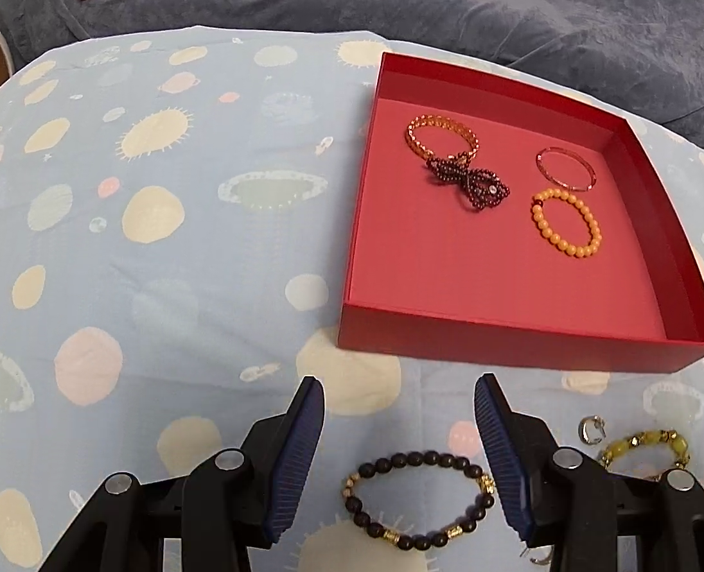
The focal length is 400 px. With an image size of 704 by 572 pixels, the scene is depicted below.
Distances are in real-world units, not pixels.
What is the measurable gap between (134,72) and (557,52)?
0.830 meters

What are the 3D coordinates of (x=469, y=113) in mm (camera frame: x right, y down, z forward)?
(103, -156, 322)

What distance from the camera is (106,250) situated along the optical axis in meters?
0.222

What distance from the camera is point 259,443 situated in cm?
8.9

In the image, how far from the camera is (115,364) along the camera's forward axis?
0.187 metres

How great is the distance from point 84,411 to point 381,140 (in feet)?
0.901

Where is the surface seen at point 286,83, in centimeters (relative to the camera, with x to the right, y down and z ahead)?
(-6.5, -18.5, 32.7)

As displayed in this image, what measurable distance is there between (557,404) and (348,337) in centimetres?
12.6

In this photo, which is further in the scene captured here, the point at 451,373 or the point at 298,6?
the point at 298,6

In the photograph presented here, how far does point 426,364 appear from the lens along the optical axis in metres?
0.204

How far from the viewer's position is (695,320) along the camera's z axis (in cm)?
19.3

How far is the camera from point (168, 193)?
248 mm

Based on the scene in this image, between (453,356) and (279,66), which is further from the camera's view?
(279,66)

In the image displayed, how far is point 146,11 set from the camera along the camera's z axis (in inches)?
25.49

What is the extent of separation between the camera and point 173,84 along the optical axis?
31.9 centimetres

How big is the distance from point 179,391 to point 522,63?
0.886 m

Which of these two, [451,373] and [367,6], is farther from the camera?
[367,6]
